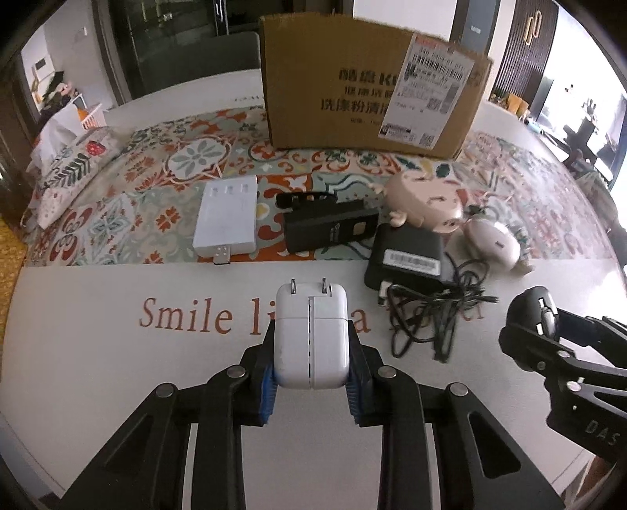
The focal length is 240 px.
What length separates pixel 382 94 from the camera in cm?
18.1

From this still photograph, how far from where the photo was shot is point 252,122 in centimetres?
28.9

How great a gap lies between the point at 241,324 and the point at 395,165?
22.4 cm

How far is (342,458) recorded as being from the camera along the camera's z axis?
0.374 ft

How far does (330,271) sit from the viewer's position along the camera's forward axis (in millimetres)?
177

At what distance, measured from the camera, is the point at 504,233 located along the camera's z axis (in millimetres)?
163

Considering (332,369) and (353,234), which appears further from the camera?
(353,234)

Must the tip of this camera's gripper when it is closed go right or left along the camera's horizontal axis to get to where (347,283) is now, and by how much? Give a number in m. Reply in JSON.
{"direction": "right", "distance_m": 0.026}

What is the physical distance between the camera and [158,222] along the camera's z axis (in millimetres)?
200

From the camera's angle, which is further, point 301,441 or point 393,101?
point 393,101

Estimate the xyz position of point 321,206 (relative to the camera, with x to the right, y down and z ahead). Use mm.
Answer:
(8, -45, 174)

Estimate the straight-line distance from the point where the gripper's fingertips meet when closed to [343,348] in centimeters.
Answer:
4.7

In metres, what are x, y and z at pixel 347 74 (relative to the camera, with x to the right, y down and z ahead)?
(0.033, -0.173, 0.165)

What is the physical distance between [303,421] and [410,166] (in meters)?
0.266

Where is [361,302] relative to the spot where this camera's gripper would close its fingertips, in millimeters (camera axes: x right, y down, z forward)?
(35, -10, 35)

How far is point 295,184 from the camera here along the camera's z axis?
22.1 cm

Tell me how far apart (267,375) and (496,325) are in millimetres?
187

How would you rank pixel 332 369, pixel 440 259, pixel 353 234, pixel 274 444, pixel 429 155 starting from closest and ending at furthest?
1. pixel 332 369
2. pixel 274 444
3. pixel 440 259
4. pixel 353 234
5. pixel 429 155

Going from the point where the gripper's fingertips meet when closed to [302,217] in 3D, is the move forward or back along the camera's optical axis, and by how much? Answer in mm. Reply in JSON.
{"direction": "forward", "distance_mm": 36}

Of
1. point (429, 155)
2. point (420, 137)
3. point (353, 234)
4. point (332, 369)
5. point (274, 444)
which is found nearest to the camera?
point (332, 369)

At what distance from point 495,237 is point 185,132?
413 mm

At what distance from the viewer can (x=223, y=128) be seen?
28.5 centimetres

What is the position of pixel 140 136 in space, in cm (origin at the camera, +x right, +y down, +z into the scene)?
(-30.5, -23.3, 30.2)

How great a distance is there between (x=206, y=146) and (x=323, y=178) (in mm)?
166

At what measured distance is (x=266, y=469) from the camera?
109mm

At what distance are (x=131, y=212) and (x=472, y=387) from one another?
36.0 centimetres

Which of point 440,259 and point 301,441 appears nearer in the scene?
point 301,441
